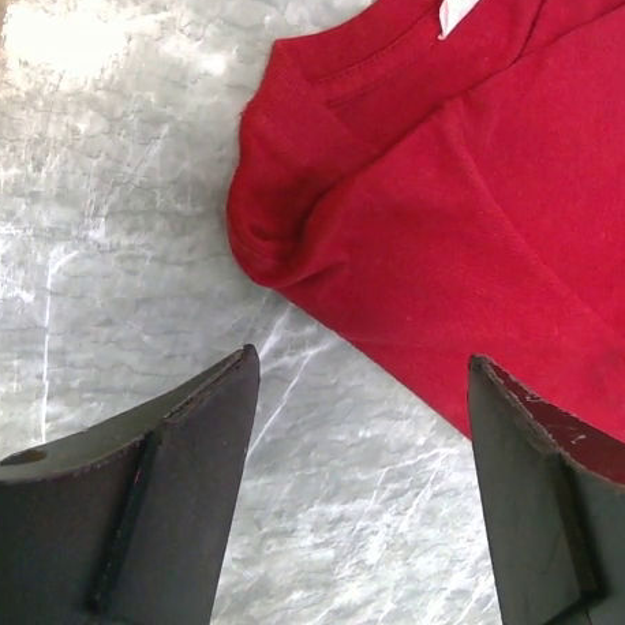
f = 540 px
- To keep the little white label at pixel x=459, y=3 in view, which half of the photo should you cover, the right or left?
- left
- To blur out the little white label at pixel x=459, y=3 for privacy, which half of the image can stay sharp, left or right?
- left
